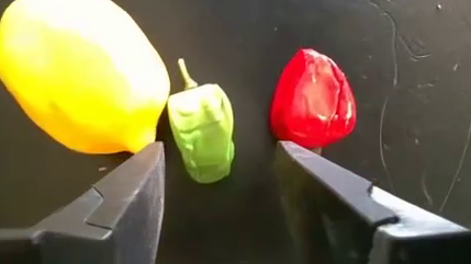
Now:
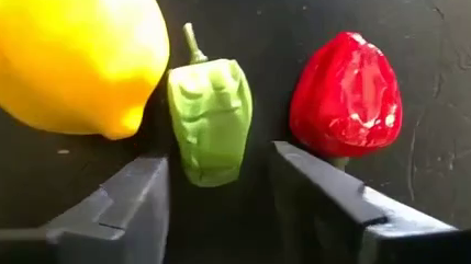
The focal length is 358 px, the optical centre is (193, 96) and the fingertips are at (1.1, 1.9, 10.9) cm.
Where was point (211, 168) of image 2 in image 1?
[206, 167]
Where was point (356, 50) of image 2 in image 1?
[311, 63]
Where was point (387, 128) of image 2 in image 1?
[344, 121]
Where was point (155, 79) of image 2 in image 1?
[161, 105]
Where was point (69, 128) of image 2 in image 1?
[104, 149]
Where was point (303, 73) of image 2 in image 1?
[277, 84]
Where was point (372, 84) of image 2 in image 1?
[327, 88]
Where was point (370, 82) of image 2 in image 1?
[325, 87]
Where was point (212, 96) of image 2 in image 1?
[201, 113]
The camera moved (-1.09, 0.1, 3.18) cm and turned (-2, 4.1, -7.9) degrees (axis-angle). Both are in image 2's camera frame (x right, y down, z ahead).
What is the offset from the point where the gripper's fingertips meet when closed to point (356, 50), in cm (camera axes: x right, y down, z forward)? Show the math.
Match in image 1: (311, 63)
Lens distortion: small
Corrected for the turn = (311, 63) rotated by (2, -4.1, 7.9) degrees = (288, 66)
Parallax in x = 288 - 356 = -68 px
Pixels from centre = 288 - 193 = 95 px
Depth = (focal length × move right - pixels from centre × move ahead) / parallax = (358 × (-1.09) - 95 × 3.18) / (-68) = (-390.22 - 302.1) / (-68) = -692.32 / (-68) = 10.2 cm
Right of the camera = (x - centre x) × depth / focal length = (356 - 193) × 10.2 / 358 = 4.6 cm
Down from the camera = (y - centre y) × depth / focal length = (50 - 96) × 10.2 / 358 = -1.3 cm
Offset = (right, down, depth) - fingertips = (4.6, -1.3, 10.2) - (1.1, 1.9, 10.9) = (3.5, -3.2, -0.7) cm
If I closed now, would that point be between the fingertips? no
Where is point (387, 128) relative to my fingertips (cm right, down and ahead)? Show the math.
Match in image 1: (344, 121)
Lens distortion: small
Corrected for the turn = (344, 121) rotated by (2, -4.1, 7.9) degrees = (311, 126)
Parallax in x = 311 - 387 = -76 px
Pixels from centre = 311 - 193 = 118 px
Depth = (focal length × move right - pixels from centre × move ahead) / parallax = (358 × (-1.09) - 118 × 3.18) / (-76) = (-390.22 - 375.24) / (-76) = -765.46 / (-76) = 10.1 cm
Right of the camera = (x - centre x) × depth / focal length = (387 - 193) × 10.1 / 358 = 5.5 cm
Down from the camera = (y - centre y) × depth / focal length = (128 - 96) × 10.1 / 358 = 0.9 cm
Offset = (right, down, depth) - fingertips = (5.5, 0.9, 10.1) - (1.1, 1.9, 10.9) = (4.4, -1.0, -0.8) cm
If I closed now, would that point be between the fingertips? maybe
